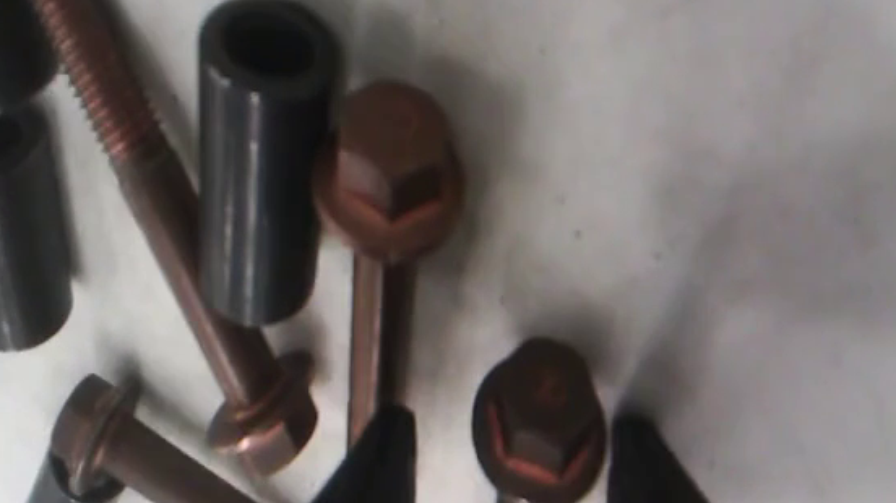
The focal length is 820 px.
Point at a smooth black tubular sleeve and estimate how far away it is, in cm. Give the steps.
Location: (267, 51)
Opposite edges: (200, 160), (314, 160)
Apparent span = 314 - 200 = 114 px
Actual span ≈ 1.4 cm
Distance from the camera = focal length * actual span / apparent span = 820 * 1.4 / 114 = 10.1 cm
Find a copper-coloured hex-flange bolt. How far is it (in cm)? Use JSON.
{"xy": [267, 416], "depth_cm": 12.5}
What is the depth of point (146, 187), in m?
0.112
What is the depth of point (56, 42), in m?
0.107
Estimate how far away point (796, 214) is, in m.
0.092
